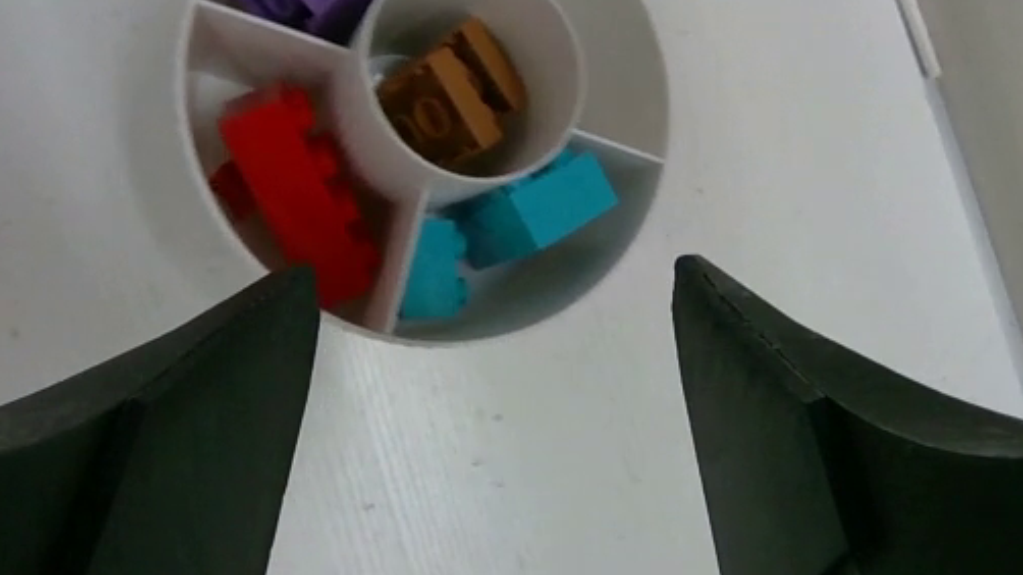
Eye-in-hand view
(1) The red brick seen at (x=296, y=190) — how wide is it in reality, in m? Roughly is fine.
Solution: 0.03 m
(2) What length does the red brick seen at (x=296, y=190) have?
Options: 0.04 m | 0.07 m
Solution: 0.07 m
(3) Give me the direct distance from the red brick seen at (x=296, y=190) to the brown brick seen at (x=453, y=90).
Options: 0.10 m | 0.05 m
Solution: 0.05 m
